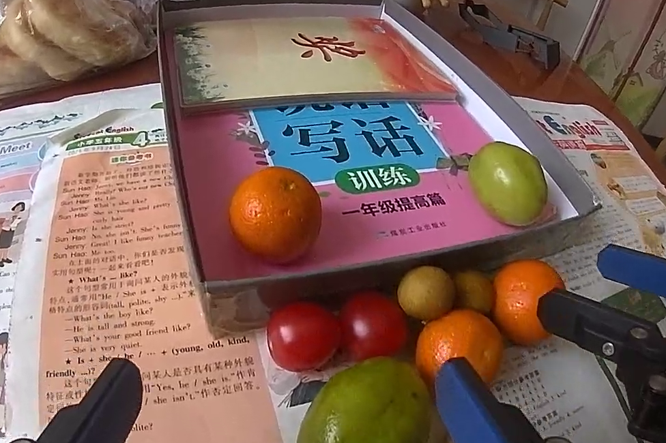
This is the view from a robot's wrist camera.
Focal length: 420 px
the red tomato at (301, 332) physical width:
2.8 cm
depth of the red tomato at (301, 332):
15.2 cm
